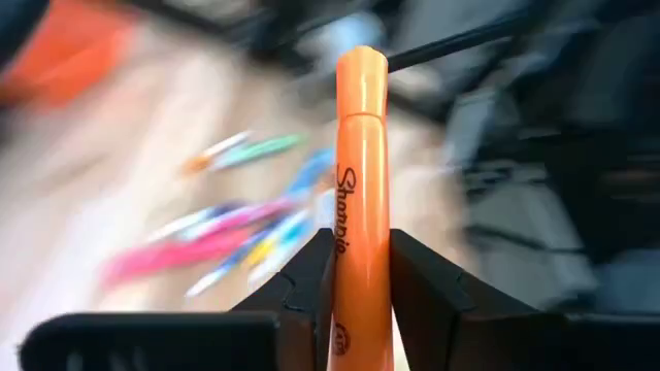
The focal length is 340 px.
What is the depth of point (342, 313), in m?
0.090
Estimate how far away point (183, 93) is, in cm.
46.3
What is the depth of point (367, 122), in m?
0.101
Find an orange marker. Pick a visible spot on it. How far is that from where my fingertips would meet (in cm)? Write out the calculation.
Where the fingertips would meet: pixel (363, 247), depth: about 11.0 cm
Orange marker: pixel (361, 344), depth: about 8.8 cm
Ahead = object depth - fingertip depth = 8.8 - 11.0 = -2.2 cm
Right of the fingertips: about -0.2 cm
Down from the fingertips: about 2.2 cm
Total distance = sqrt(ahead^2 + right^2 + down^2) = sqrt((-2.2)^2 + (-0.2)^2 + 2.2^2) = 3.1 cm
